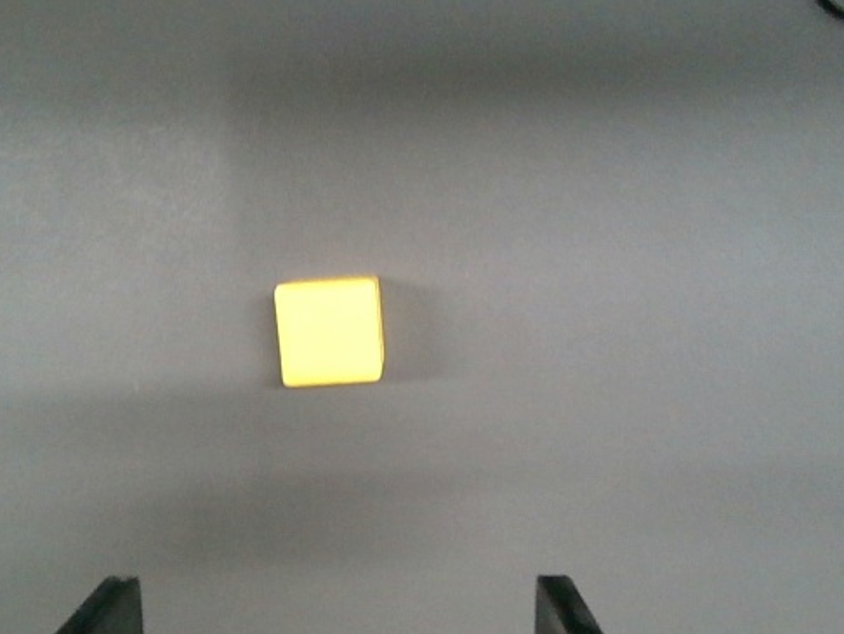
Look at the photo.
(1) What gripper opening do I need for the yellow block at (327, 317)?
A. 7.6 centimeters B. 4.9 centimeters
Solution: B. 4.9 centimeters
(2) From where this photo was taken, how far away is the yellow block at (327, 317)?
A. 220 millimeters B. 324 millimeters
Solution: B. 324 millimeters
